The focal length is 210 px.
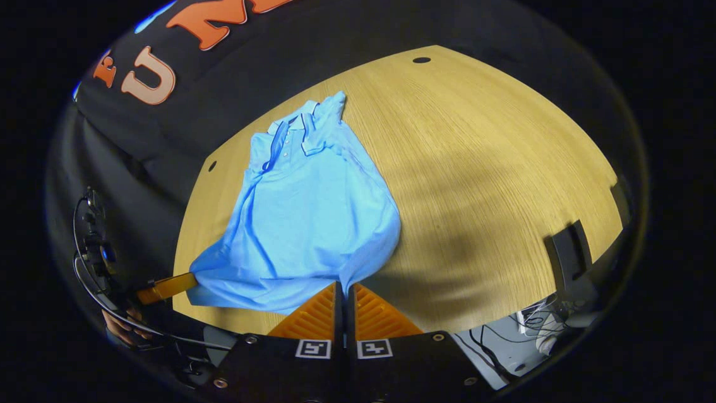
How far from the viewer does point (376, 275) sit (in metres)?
0.206

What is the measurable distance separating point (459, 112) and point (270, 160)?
0.368 meters

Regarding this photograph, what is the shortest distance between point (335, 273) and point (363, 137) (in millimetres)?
242

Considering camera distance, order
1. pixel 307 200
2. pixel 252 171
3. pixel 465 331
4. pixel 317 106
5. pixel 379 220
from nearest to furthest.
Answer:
pixel 465 331, pixel 379 220, pixel 307 200, pixel 252 171, pixel 317 106

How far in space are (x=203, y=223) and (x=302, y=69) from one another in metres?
0.592

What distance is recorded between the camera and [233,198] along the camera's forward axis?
15.97 inches

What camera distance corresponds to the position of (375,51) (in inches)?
18.16

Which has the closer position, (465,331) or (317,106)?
(465,331)

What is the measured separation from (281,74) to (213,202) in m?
0.486

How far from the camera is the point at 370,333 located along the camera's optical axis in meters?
0.080

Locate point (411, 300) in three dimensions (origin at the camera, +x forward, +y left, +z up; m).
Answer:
(0.177, -0.057, -0.113)

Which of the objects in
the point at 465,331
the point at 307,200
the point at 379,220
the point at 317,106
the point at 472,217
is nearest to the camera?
the point at 465,331

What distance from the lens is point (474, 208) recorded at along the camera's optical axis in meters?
0.197

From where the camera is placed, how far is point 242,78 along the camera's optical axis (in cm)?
44.4

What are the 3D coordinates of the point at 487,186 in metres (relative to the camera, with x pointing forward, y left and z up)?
(0.201, -0.151, 0.019)

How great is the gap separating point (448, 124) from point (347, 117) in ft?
0.658

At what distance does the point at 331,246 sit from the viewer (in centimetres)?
24.2

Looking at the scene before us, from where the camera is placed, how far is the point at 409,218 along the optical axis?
0.737 ft

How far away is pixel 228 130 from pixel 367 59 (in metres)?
0.599

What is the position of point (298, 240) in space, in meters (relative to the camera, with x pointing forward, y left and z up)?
(0.267, 0.081, -0.061)

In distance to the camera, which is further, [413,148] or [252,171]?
[252,171]

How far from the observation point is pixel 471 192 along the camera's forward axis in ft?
0.677

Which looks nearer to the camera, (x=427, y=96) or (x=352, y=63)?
(x=427, y=96)
